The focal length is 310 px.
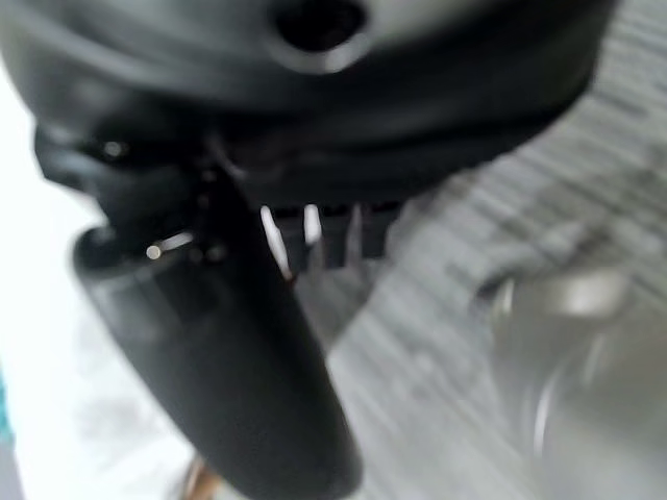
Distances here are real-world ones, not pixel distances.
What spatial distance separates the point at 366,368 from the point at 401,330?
12.1 centimetres

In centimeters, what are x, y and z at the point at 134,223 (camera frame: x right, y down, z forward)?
(-3.9, -0.7, 6.3)

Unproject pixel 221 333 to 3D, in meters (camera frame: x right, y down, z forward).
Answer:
(-0.023, 0.015, 0.064)

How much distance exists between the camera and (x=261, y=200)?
81 mm

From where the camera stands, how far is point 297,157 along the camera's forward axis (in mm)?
64

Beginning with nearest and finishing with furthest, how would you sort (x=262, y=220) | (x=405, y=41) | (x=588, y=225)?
1. (x=405, y=41)
2. (x=262, y=220)
3. (x=588, y=225)

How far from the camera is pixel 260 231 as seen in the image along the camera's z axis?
0.073 m

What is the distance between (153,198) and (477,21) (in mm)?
66

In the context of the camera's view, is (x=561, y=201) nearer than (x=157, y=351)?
No

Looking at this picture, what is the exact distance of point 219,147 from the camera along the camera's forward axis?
0.060 m

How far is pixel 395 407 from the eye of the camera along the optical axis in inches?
26.31

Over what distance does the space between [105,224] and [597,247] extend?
2.270 ft

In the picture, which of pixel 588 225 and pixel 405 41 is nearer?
pixel 405 41

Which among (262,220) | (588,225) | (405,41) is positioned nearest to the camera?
(405,41)

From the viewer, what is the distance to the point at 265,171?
67 mm

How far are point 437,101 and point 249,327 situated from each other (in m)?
0.057

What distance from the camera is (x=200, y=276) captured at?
0.062 metres

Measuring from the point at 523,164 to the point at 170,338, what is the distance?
0.730 meters

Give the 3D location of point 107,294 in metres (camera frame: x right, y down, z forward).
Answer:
(-0.044, 0.007, 0.061)

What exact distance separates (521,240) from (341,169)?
0.655 meters

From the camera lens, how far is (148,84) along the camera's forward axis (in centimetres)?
5.3

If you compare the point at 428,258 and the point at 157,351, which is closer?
the point at 157,351

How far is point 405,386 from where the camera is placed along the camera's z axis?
663 millimetres
